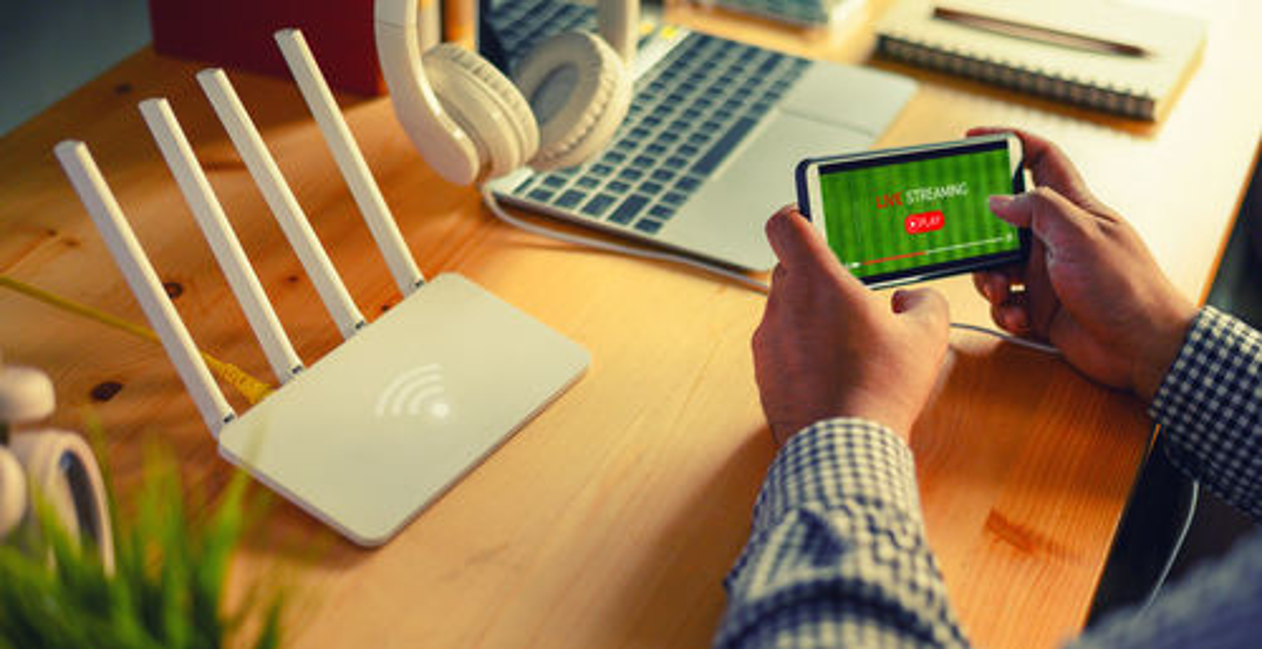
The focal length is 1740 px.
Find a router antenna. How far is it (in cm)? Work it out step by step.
Position in the image: (145, 284)
Edges: (66, 140), (223, 425)
Size in pixels = √((223 − 66)² + (425 − 140)²) = 325 px
Real size ≈ 17.1 cm
Distance = focal length × real size ÷ size in pixels = 1740 × 17.1 ÷ 325 = 91.6 cm
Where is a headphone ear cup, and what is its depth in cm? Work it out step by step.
Position in the image: (574, 97)
Edges: (569, 165), (579, 34)
Size in pixels = √((579 − 569)² + (165 − 34)²) = 131 px
Real size ≈ 8.2 cm
Distance = focal length × real size ÷ size in pixels = 1740 × 8.2 ÷ 131 = 108.9 cm
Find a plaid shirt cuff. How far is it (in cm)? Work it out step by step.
Position in the image: (839, 473)
Edges: (763, 486), (912, 463)
Size in pixels = √((912 − 763)² + (486 − 463)²) = 151 px
Real size ≈ 7.6 cm
Distance = focal length × real size ÷ size in pixels = 1740 × 7.6 ÷ 151 = 87.6 cm
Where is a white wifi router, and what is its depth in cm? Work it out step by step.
Position in the image: (379, 369)
Edges: (142, 112), (470, 465)
Size in pixels = √((470 − 142)² + (465 − 112)²) = 482 px
Real size ≈ 26.4 cm
Distance = focal length × real size ÷ size in pixels = 1740 × 26.4 ÷ 482 = 95.3 cm
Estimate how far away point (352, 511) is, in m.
0.90
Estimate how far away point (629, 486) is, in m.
0.93
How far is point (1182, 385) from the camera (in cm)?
98.0
